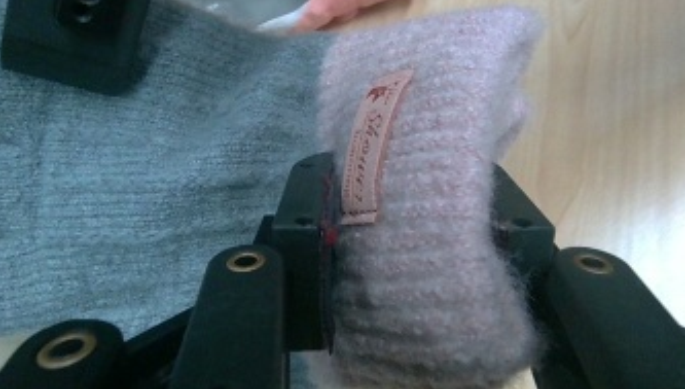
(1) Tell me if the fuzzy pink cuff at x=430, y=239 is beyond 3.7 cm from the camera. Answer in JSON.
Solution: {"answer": true}
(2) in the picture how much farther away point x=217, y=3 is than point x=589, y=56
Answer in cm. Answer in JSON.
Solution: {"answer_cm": 7.9}
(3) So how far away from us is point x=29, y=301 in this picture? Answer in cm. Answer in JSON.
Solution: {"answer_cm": 11.4}
